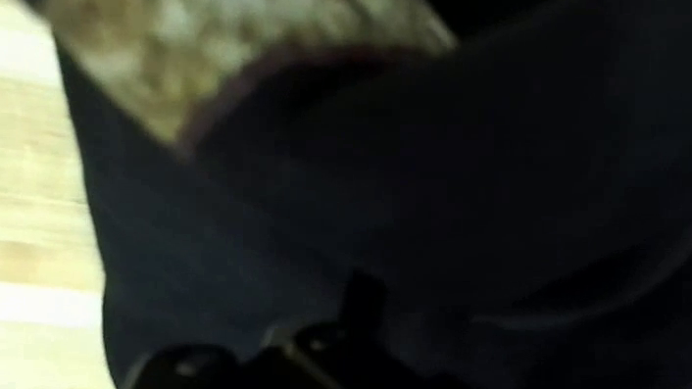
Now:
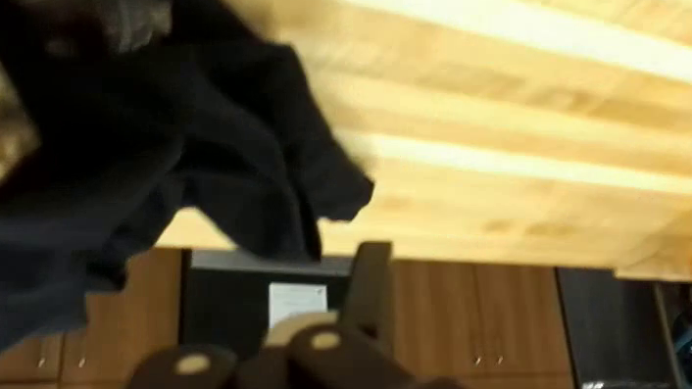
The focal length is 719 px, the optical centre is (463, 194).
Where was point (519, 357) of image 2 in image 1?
out of view
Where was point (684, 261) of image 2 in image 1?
out of view
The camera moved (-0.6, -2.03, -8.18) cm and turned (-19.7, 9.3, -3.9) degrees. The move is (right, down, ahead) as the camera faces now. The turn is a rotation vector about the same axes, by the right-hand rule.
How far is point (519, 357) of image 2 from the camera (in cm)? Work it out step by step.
In image 1: out of view, so can't triangulate
Depth: about 272.3 cm
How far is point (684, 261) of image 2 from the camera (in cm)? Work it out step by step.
In image 1: out of view, so can't triangulate
Depth: about 76.9 cm
